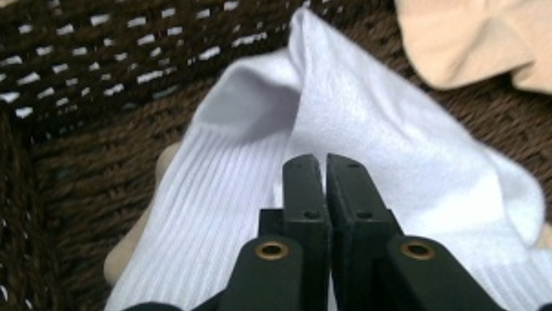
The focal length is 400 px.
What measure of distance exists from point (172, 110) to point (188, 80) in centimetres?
1.9

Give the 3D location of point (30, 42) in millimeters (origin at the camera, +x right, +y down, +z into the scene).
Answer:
(-96, -44, 155)

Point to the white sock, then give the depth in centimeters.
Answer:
[385, 130], 11.5 centimeters

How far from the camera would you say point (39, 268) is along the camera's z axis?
14.3 centimetres

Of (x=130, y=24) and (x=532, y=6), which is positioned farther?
(x=532, y=6)

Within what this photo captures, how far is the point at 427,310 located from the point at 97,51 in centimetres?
16.6

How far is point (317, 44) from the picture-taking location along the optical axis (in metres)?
0.115

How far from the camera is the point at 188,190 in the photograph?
0.381ft

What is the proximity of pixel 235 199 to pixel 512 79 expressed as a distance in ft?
0.510

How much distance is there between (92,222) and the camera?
170 mm

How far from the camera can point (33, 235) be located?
0.150m

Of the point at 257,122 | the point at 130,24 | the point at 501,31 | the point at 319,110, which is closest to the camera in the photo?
the point at 319,110

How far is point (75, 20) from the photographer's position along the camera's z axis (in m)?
0.156

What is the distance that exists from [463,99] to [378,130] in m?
0.099

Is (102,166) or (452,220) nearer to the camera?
(452,220)

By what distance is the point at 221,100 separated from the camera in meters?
0.132

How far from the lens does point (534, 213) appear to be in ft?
0.420

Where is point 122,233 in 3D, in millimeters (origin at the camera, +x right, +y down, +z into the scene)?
(-65, 33, 167)
